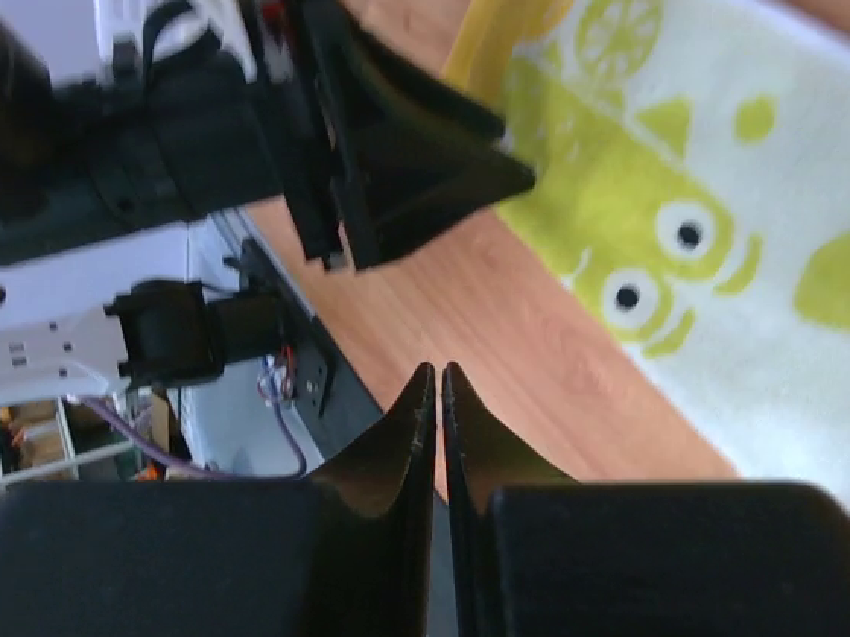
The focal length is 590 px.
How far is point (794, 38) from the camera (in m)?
0.178
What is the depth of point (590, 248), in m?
0.242
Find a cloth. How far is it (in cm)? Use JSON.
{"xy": [733, 199], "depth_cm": 19.2}
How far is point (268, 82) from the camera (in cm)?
17.7
